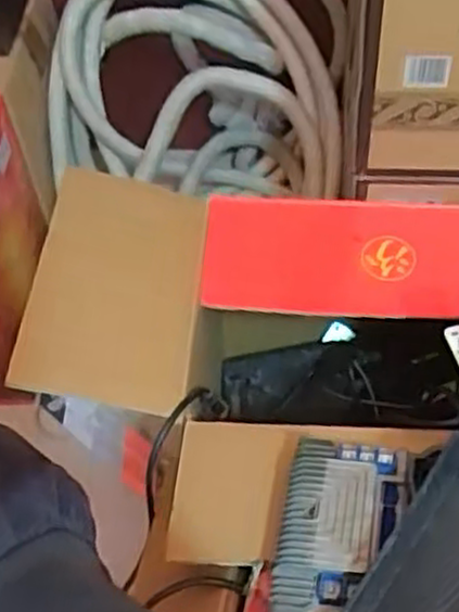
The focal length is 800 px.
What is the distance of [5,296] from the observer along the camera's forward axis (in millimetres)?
985

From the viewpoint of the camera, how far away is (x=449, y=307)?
2.549 feet

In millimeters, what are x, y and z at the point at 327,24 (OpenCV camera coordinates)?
(132, -363, 1117)

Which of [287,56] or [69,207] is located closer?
[69,207]

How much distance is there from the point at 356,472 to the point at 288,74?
0.682 metres

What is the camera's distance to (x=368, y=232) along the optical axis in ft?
2.730

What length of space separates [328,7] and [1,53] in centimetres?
41.6

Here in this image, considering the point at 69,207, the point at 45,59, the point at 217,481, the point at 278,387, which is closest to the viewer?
the point at 217,481

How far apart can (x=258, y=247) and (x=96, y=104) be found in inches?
15.24

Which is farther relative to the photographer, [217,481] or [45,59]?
[45,59]

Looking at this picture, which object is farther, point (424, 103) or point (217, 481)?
point (424, 103)

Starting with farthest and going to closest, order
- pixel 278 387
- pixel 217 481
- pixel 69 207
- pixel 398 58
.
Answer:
pixel 278 387 > pixel 69 207 > pixel 398 58 > pixel 217 481

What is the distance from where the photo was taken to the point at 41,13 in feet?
3.670

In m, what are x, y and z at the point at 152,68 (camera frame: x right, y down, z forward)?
(-0.100, -0.313, 1.164)

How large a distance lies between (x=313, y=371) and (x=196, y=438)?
31.2 cm

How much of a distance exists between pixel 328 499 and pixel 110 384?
236 millimetres

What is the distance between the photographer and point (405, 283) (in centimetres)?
80.1

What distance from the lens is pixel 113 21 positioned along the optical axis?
3.517ft

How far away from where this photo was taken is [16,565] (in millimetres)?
268

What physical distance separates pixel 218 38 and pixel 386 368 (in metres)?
0.473

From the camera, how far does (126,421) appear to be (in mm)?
970

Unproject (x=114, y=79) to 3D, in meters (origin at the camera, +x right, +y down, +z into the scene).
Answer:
(-0.149, -0.293, 1.144)

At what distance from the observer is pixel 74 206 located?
84.7cm
